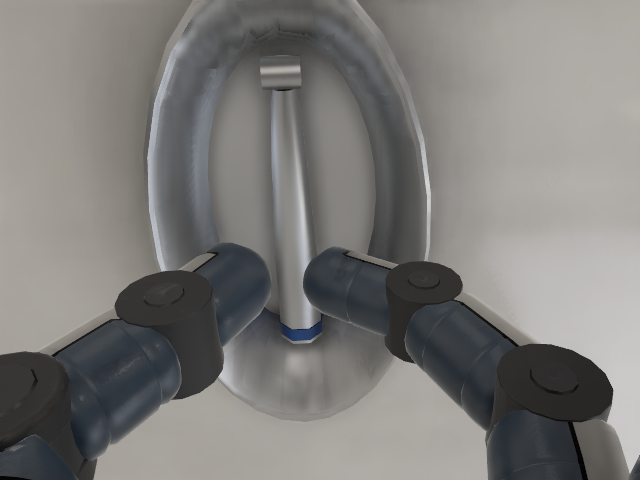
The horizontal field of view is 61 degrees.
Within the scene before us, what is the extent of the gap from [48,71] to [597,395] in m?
0.193

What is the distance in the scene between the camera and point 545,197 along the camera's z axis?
22.5cm

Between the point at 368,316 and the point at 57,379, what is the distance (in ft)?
0.198

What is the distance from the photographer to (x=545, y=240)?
23.7 cm

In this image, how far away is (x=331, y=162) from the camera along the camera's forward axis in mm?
211

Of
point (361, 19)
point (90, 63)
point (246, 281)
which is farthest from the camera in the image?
point (90, 63)

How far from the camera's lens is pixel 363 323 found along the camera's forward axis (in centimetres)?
12.0

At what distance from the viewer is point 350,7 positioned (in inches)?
5.76

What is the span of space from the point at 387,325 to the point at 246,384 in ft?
0.429

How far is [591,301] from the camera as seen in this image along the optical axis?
0.257 m

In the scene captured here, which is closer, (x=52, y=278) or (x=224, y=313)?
(x=224, y=313)

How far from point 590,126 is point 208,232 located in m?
0.153

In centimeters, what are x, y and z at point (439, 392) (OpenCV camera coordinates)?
(6.3, 8.0, 28.9)

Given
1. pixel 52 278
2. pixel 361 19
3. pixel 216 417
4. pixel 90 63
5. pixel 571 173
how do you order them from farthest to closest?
pixel 216 417 → pixel 52 278 → pixel 571 173 → pixel 90 63 → pixel 361 19

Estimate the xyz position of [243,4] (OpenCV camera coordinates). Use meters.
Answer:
(-0.021, -0.066, 0.153)

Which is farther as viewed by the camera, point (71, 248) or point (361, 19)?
point (71, 248)

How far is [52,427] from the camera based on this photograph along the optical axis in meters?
0.085

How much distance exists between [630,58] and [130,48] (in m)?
0.176

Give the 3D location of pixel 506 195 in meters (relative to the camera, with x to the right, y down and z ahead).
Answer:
(0.076, -0.018, 0.224)

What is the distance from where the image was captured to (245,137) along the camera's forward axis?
0.670ft

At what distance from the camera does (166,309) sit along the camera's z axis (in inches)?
4.20

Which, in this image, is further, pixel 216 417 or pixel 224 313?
pixel 216 417

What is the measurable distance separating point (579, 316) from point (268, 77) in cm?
18.6
